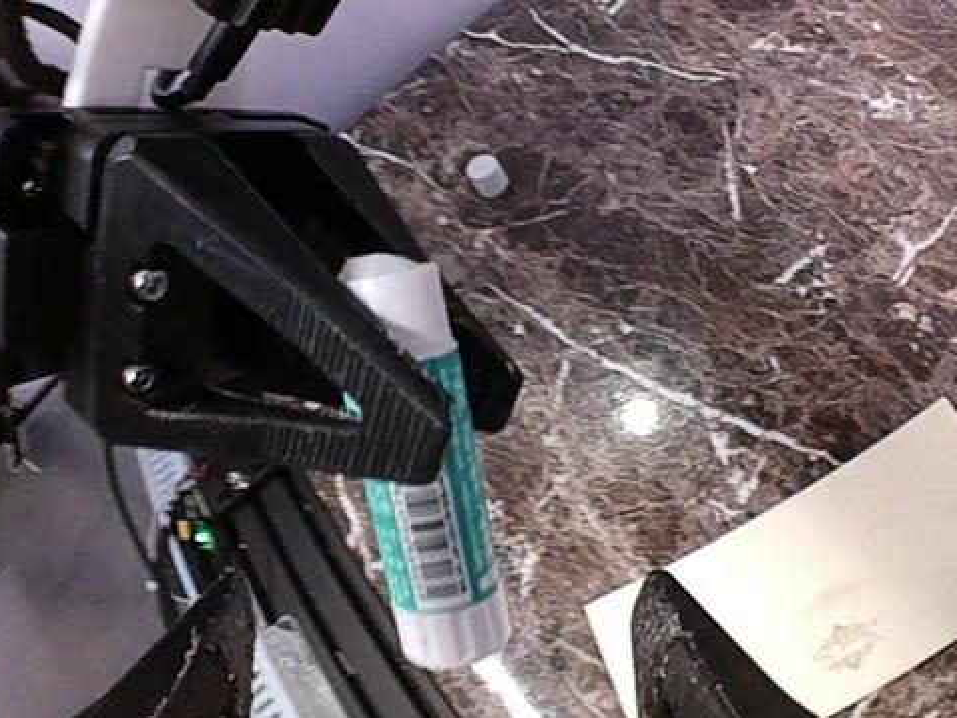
Input: What is the Euclidean distance from the gripper fingertips to the small white cap located at 484,171?
Output: 43.1 cm
Input: What is the Euclidean distance from the gripper fingertips to the teal-and-white glue stick?
Output: 2.6 cm
